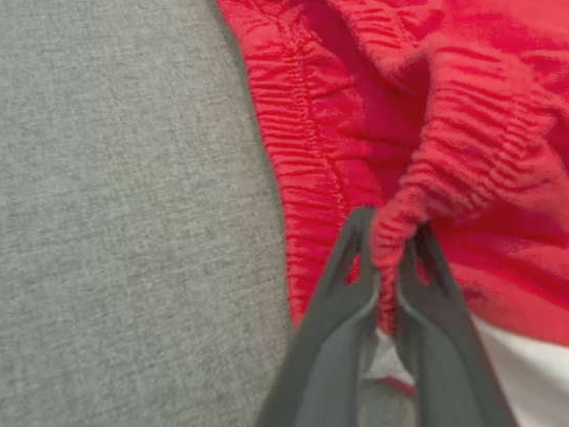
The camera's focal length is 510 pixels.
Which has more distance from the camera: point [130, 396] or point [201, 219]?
point [201, 219]
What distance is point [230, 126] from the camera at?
14.7 cm
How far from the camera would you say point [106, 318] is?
11.5 cm
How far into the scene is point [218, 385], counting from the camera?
10.9 cm
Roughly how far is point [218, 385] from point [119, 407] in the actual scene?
1.9 cm
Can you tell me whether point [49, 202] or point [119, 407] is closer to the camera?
point [119, 407]
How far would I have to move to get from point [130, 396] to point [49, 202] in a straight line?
5.2 cm
